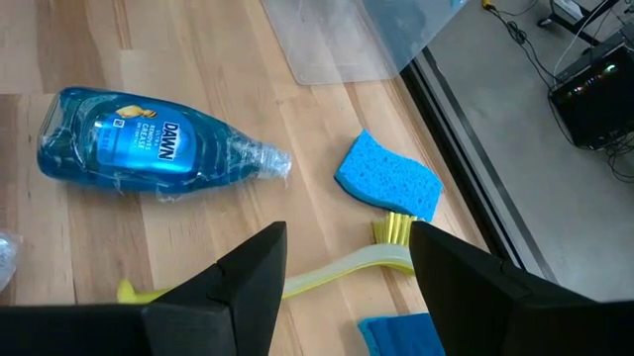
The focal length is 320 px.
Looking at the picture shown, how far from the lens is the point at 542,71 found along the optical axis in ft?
8.586

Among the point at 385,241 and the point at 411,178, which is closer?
the point at 385,241

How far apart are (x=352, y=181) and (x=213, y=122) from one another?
13.2 cm

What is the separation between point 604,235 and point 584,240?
20.9 centimetres

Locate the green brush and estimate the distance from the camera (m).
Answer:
[337,267], 0.258 m

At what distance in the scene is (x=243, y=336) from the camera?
0.211 ft

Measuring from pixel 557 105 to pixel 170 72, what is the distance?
2.911 meters

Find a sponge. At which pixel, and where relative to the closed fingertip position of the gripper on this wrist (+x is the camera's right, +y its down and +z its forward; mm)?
[388, 178], offset (54, -19, 210)

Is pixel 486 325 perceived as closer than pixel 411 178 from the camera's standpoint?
Yes

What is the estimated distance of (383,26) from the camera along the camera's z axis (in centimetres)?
31.7

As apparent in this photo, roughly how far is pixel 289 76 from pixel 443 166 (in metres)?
0.206

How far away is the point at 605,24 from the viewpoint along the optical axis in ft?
9.408

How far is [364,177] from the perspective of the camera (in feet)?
1.012

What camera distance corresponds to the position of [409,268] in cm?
27.7

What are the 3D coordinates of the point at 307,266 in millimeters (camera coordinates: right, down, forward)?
(-13, 72, 266)

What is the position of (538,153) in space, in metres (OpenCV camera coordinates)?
(1.407, -0.167, 2.091)

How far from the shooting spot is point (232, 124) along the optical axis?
29.9 cm

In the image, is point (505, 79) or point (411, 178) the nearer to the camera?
point (411, 178)

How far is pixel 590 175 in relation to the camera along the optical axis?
2.195 meters
